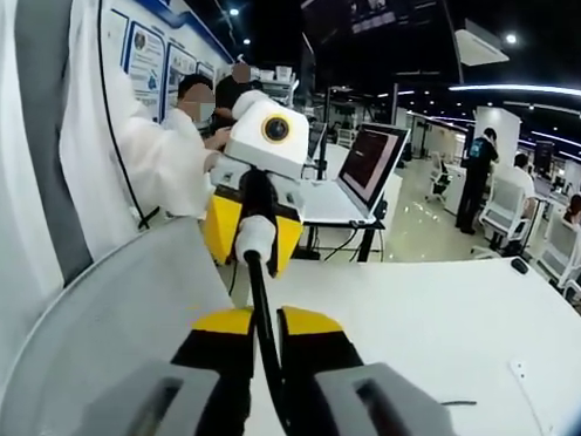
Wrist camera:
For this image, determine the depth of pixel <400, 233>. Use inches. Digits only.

105.4

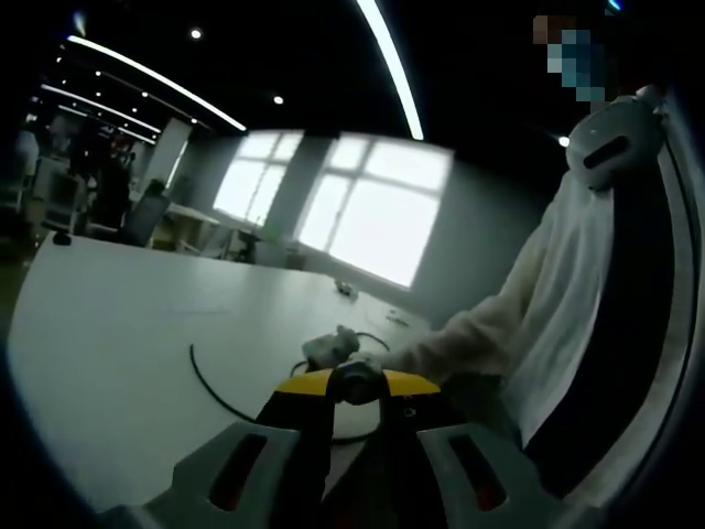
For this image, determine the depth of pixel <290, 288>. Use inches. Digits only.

52.0

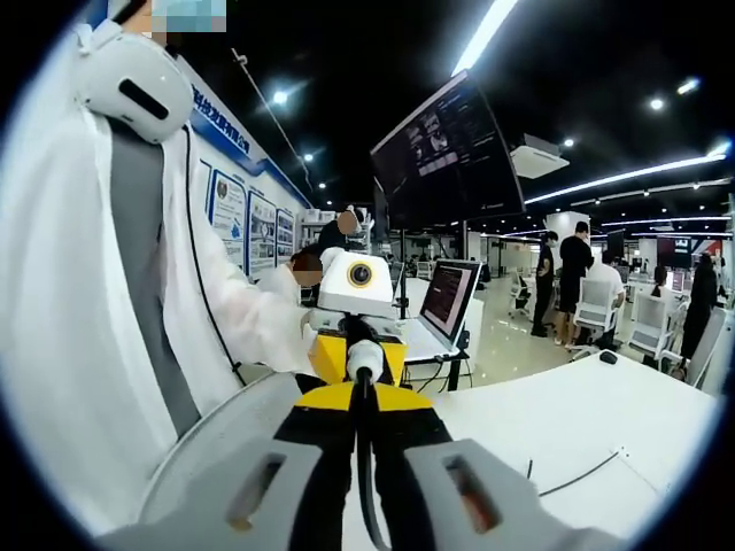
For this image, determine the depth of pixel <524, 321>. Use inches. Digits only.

138.8

